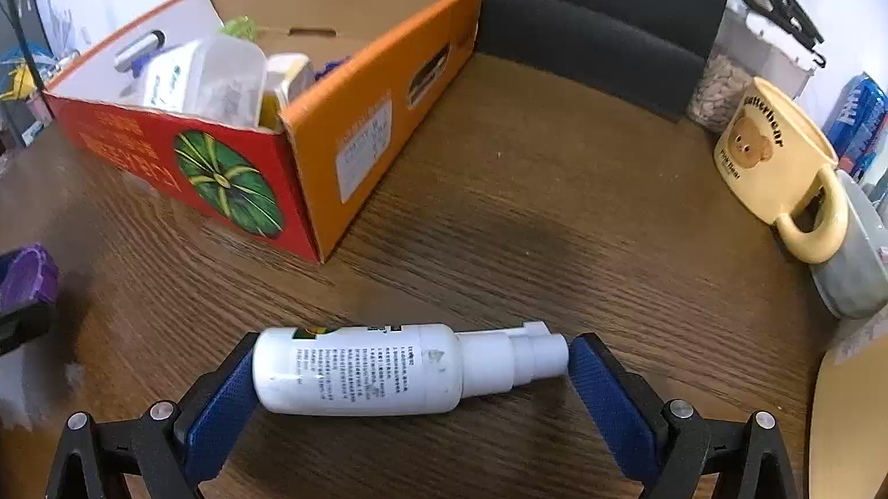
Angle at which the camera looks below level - 55 deg
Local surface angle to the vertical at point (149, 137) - 4 deg
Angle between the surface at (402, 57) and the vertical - 4 deg
